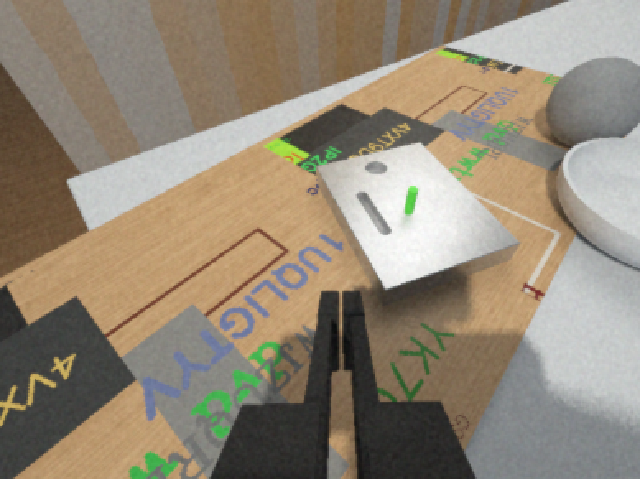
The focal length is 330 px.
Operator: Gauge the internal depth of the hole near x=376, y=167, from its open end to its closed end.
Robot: About 6 mm
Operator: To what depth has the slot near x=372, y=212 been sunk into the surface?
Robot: About 8 mm
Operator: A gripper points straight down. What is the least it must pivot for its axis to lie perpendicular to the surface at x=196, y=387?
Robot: About 0 degrees
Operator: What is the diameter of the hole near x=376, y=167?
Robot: About 17 mm
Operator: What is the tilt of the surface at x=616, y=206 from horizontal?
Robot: About 0 degrees
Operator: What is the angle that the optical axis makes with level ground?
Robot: About 48 degrees
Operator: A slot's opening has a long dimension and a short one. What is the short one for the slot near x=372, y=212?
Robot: About 8 mm
